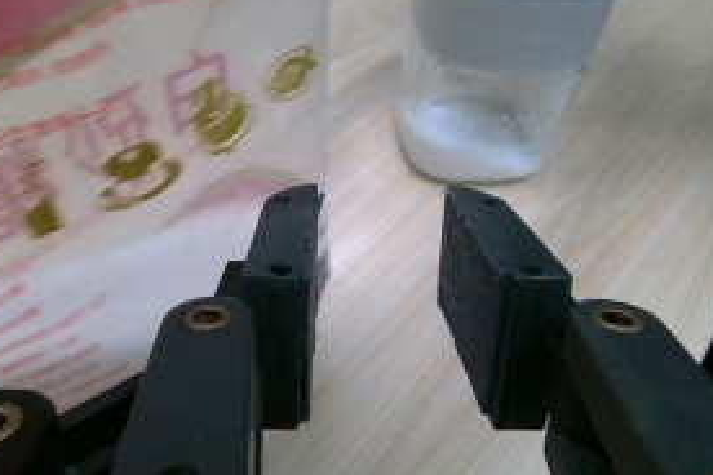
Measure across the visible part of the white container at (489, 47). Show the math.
True size ≈ 7.1 cm
Edge pixels: (415, 35), (586, 63)
Apparent size = √((586 − 415)² + (63 − 35)²) = 173 px
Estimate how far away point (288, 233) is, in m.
0.10
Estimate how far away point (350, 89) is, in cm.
32.4
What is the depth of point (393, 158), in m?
0.29
